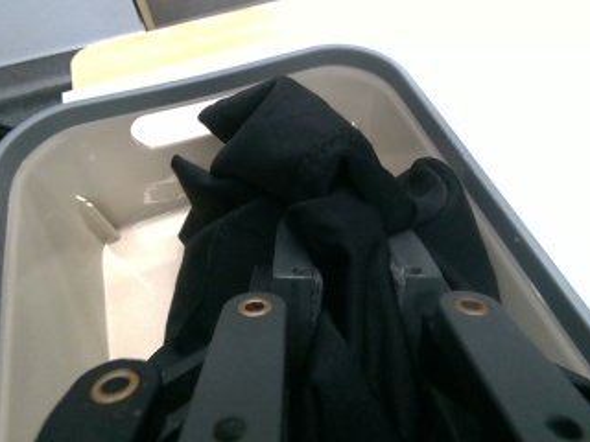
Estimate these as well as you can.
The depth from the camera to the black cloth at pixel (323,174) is 96 millimetres.
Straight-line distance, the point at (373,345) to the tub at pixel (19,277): 147 millimetres.
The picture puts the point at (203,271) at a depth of 116 millimetres.
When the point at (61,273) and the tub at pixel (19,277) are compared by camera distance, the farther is the point at (61,273).
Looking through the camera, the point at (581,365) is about 130 millimetres away.
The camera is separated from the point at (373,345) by 76 millimetres.
